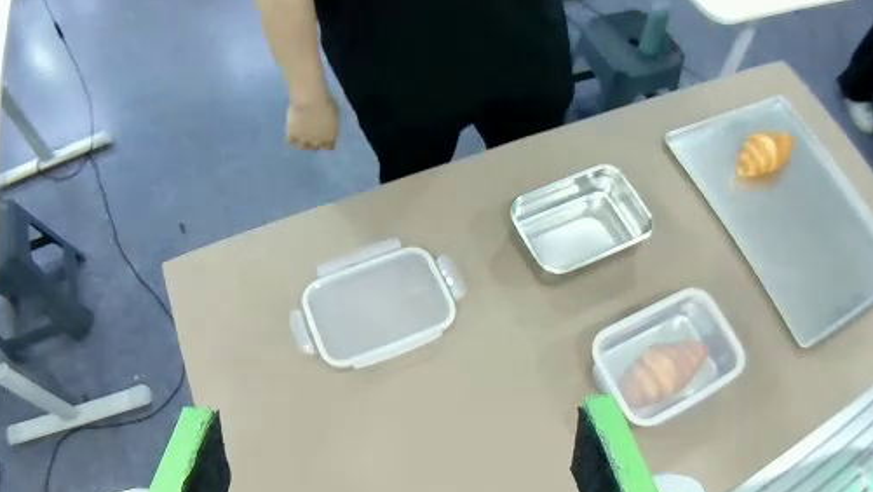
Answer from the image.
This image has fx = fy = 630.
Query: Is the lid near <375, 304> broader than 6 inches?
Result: yes
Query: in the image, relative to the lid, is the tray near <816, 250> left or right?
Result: right
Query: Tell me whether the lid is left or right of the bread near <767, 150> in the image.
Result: left
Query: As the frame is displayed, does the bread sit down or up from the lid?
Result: up
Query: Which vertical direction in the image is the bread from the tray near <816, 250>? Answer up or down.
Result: up
